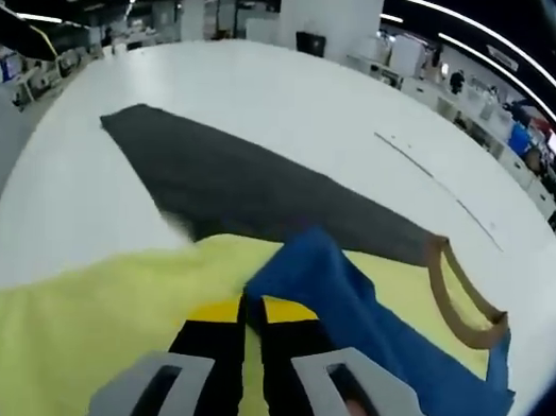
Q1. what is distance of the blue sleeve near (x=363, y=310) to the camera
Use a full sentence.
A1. In camera coordinates, the blue sleeve near (x=363, y=310) has a depth of 4.9 in.

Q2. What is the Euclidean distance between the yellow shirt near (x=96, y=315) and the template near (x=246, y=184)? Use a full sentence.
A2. A string stretched from the yellow shirt near (x=96, y=315) to the template near (x=246, y=184) would measure 6.4 in.

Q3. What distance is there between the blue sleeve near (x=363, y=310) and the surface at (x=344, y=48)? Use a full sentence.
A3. Between the blue sleeve near (x=363, y=310) and the surface at (x=344, y=48), the distance is 118.8 in.

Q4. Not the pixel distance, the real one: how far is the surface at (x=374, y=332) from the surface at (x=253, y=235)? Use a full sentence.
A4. The direct distance between the surface at (x=374, y=332) and the surface at (x=253, y=235) works out to 4.3 in.

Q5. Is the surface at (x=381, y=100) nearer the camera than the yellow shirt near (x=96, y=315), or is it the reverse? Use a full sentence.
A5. Comparing how far the surface at (x=381, y=100) and the yellow shirt near (x=96, y=315) are from the camera, the nearer is the yellow shirt near (x=96, y=315).

